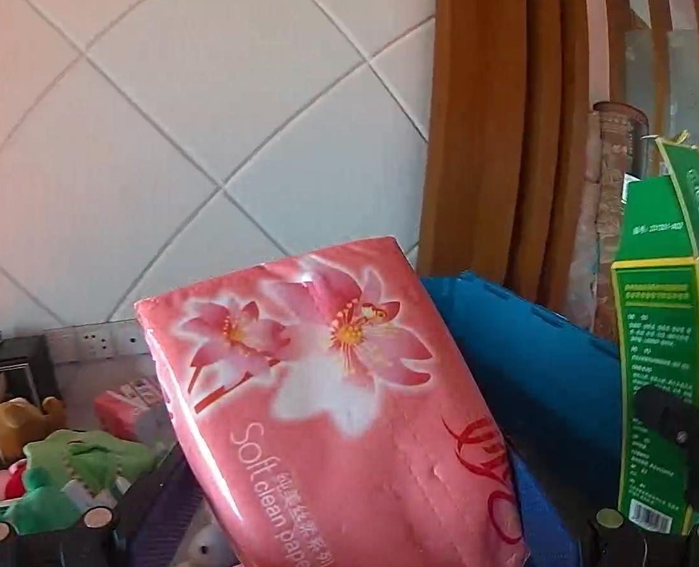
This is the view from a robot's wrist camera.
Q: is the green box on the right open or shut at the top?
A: it's open, with its top flaps sticking up.
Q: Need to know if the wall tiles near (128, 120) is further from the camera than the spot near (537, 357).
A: yes
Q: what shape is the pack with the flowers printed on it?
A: it's a rectangular block with slightly soft, rounded edges.
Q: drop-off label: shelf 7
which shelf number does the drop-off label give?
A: the label says shelf 7.
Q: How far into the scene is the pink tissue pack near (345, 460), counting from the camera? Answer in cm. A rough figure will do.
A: 9 centimeters
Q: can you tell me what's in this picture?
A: a pink pack of soft paper with flowers on it is up close between dark gripper fingers, with a blue container, a green box, some plush toys, a tiled wall and brown curtain-like folds around it.
